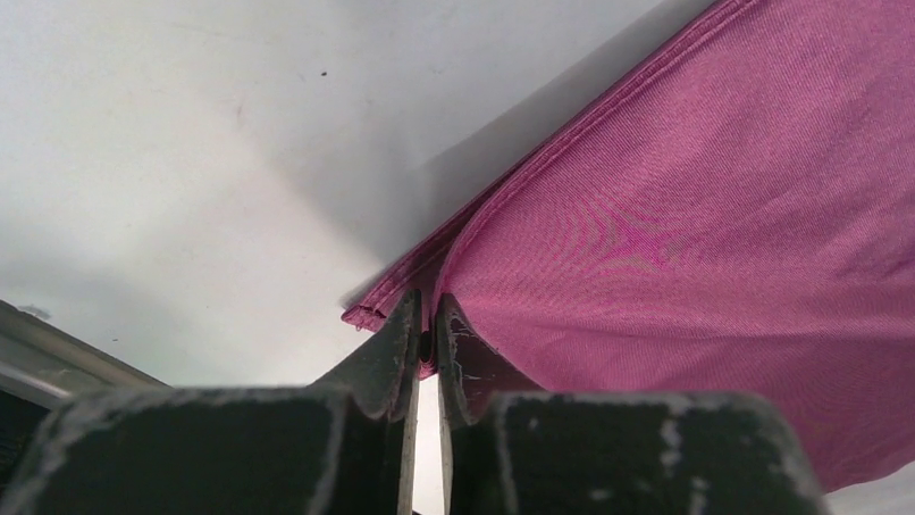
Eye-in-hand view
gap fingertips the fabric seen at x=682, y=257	8.5 centimeters.
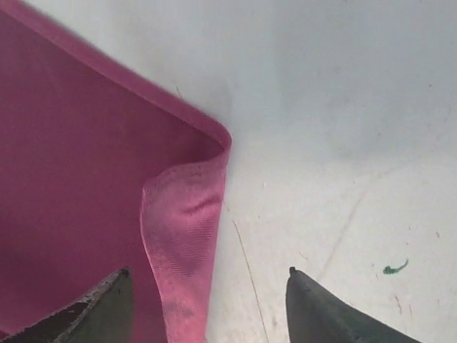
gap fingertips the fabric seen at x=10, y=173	13.7 centimeters.
